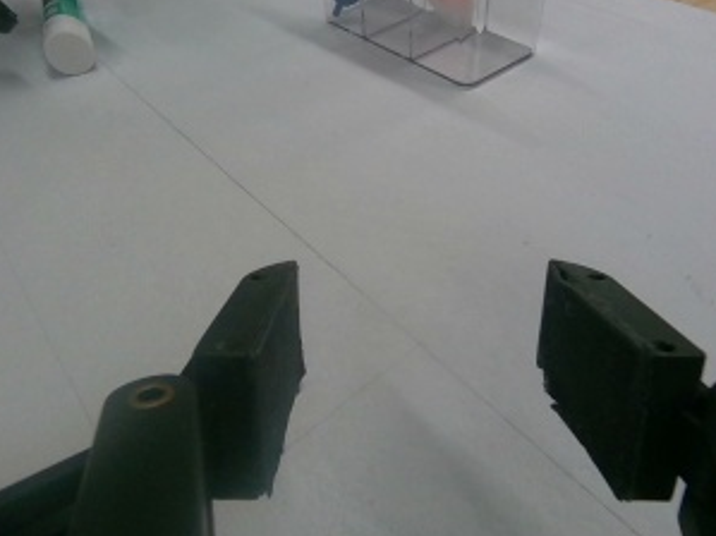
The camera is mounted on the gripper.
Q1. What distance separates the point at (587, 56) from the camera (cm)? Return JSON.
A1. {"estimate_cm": 28.5}

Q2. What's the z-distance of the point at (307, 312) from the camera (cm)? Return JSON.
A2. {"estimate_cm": 18.0}

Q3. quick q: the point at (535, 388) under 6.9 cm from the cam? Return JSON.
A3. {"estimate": false}

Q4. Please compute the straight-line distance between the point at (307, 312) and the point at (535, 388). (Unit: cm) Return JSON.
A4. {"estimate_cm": 7.8}

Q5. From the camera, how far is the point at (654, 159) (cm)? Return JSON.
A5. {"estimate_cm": 22.2}

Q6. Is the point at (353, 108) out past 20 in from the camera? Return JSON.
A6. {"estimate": false}

